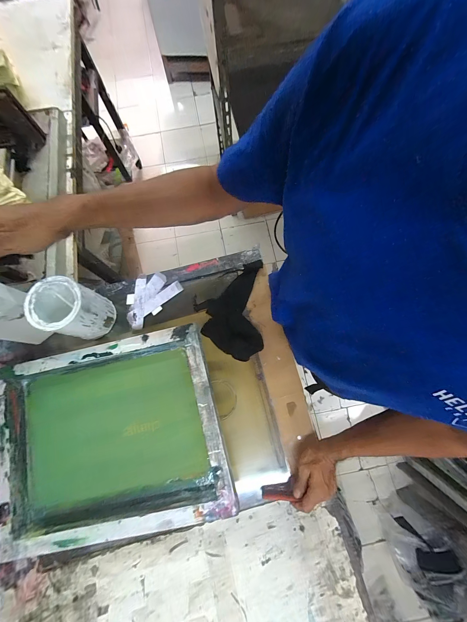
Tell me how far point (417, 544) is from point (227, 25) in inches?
79.23

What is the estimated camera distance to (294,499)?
0.472m

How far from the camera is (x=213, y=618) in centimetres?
45.4

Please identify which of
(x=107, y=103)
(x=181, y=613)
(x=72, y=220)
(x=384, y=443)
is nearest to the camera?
(x=72, y=220)

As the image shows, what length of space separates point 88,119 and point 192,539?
1.459 meters

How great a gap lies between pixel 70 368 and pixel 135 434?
0.711ft

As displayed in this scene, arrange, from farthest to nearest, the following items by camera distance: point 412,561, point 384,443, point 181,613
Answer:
point 412,561 > point 181,613 > point 384,443

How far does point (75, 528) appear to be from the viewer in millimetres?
445

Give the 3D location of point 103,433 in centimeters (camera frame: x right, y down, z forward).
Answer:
(-28.1, 26.4, 51.4)

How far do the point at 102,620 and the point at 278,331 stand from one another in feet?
2.162

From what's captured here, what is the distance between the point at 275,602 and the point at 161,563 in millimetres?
231

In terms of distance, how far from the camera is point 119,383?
0.537 metres

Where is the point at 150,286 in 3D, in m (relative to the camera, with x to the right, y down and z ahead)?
(-0.217, -0.064, 0.621)

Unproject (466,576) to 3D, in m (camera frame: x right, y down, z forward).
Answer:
(0.850, 0.971, 0.871)

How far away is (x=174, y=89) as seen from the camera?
68.41 inches

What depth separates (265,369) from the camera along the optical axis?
1.856 feet

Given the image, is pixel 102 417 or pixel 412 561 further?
pixel 412 561

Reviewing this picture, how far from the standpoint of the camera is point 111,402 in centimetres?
52.9

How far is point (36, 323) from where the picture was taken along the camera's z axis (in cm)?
45.8

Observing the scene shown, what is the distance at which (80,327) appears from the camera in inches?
19.71

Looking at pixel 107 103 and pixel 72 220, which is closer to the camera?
pixel 72 220

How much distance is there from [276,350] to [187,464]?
1.006ft

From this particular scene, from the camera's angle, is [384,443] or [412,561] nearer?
[384,443]
